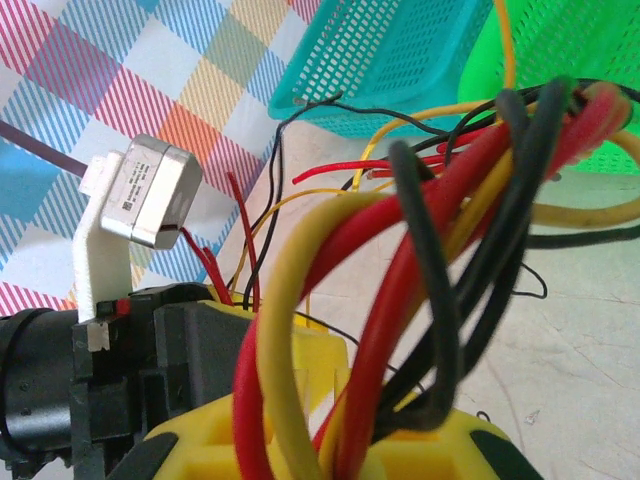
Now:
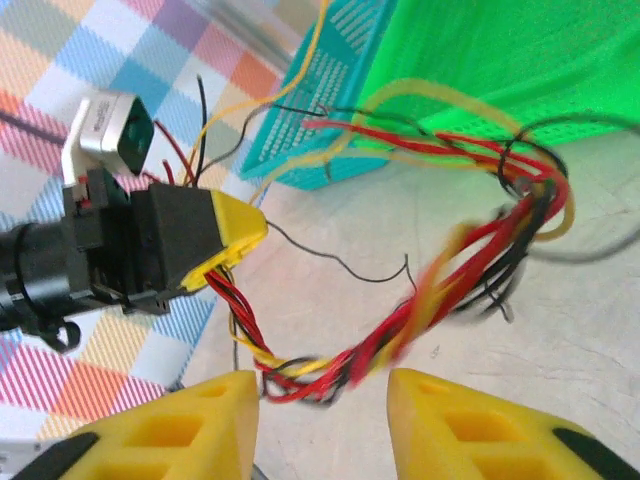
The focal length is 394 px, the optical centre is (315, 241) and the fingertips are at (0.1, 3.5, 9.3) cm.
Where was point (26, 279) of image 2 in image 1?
[10, 410]
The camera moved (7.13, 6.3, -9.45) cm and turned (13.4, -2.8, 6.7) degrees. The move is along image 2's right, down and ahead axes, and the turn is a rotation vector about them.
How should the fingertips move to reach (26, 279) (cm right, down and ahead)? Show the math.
In image 1: (10, 410)
Lens distortion: small
With the camera's turn undone = (10, 410) rotated by (-13.4, 2.8, -6.7) degrees = (26, 564)
Disparity in y = 564 - 279 = 285 px
Pixels from centre = 564 - 241 = 323 px
Depth = (focal length × move down - pixels from centre × move ahead) / disparity = (394 × 6.3 - 323 × (-9.45)) / 285 = (2482.2 - (-3052.35)) / 285 = 5534.55 / 285 = 19.4 cm
Right of the camera ≈ -14.4 cm
Down from the camera ≈ 1.9 cm
From the fingertips = (right, down, depth) - fingertips = (-14.4, 1.9, 19.4) - (0.1, 3.5, 9.3) = (-14.5, -1.6, 10.1) cm
Between the fingers? no
